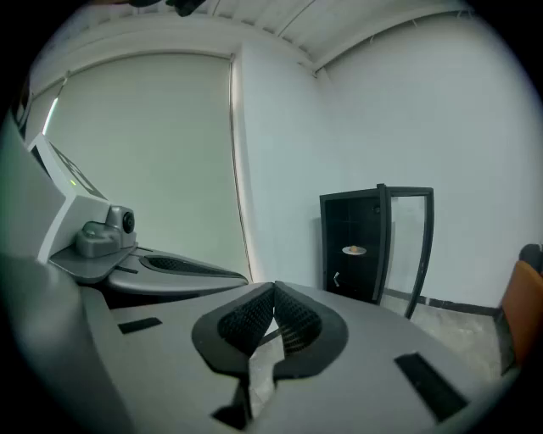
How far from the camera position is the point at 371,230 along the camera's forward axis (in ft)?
2.531

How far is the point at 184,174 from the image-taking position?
2.290 ft

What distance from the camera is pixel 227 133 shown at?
813 millimetres

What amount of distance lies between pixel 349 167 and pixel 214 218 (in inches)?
52.52

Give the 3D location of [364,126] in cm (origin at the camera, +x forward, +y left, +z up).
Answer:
(94.6, -89.5, 88.7)

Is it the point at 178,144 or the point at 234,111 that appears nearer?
the point at 178,144

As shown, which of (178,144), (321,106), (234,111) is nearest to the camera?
(178,144)

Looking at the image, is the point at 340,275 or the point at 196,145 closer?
the point at 196,145

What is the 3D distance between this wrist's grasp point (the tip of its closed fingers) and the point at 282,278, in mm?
891

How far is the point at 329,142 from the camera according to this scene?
112.3 centimetres

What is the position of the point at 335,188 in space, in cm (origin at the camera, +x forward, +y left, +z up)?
(115.8, -60.5, 27.5)

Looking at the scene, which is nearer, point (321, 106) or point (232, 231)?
point (232, 231)

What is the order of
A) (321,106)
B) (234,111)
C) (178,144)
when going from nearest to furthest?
(178,144) → (234,111) → (321,106)

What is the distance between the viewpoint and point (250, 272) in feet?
3.077

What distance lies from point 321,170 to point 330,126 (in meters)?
0.594

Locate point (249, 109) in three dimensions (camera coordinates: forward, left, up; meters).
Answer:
(0.693, 0.153, 0.706)

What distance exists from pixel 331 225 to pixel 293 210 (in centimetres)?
27.9

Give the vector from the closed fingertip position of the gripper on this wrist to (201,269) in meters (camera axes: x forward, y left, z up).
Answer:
(0.004, 0.062, 0.002)

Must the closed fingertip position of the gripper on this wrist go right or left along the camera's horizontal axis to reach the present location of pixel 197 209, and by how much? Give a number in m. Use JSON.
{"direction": "left", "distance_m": 0.478}

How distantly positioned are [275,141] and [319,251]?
0.952 m

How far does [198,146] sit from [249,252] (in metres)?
0.821

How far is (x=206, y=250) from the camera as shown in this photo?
0.783 metres

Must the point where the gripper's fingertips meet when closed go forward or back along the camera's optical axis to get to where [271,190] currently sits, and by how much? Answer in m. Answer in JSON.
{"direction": "forward", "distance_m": 0.722}

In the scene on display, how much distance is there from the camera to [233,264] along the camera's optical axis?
34.41 inches

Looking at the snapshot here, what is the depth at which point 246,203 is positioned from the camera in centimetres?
79.7

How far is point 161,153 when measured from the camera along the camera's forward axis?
2.009 ft

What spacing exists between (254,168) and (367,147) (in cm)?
111.4
